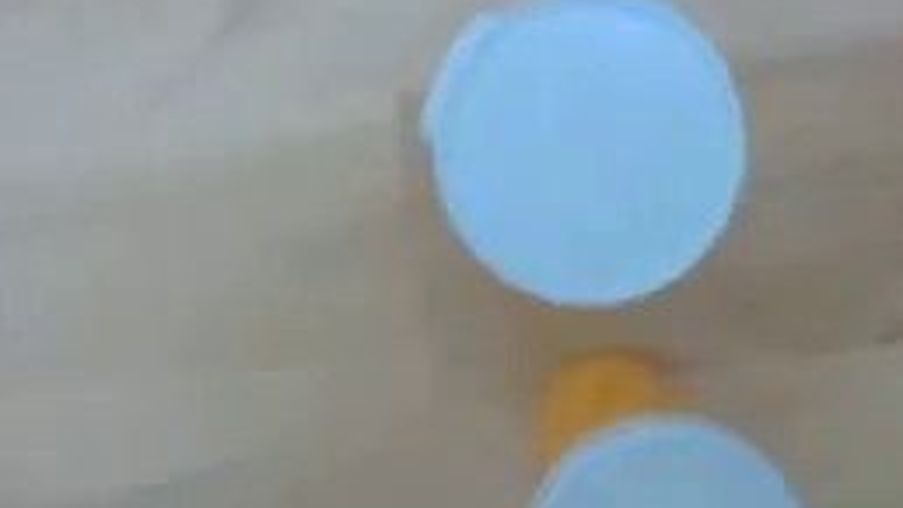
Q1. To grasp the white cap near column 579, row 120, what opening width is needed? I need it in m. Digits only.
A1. 0.025

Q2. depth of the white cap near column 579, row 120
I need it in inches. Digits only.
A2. 3.6

